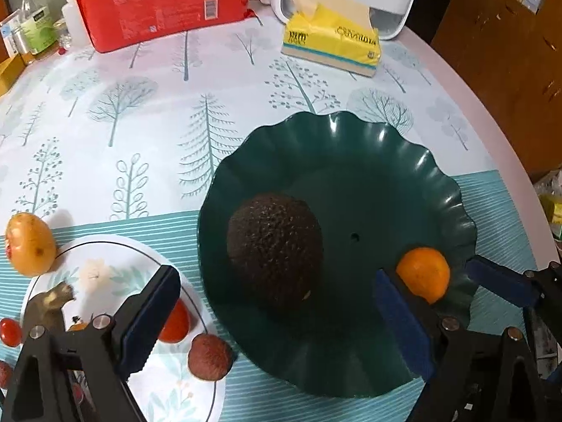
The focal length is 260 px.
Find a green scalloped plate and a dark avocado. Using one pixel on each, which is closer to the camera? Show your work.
Green scalloped plate: pixel (359, 149), depth ≈ 23.6 cm
Dark avocado: pixel (275, 250), depth ≈ 13.6 cm
Depths: 13.6 < 23.6
Closer: dark avocado
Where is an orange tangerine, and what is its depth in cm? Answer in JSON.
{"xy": [423, 273], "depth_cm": 15.6}
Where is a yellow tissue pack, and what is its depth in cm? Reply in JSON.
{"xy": [331, 39], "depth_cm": 29.2}
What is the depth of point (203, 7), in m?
0.33
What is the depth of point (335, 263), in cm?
18.8
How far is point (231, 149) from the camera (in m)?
0.24
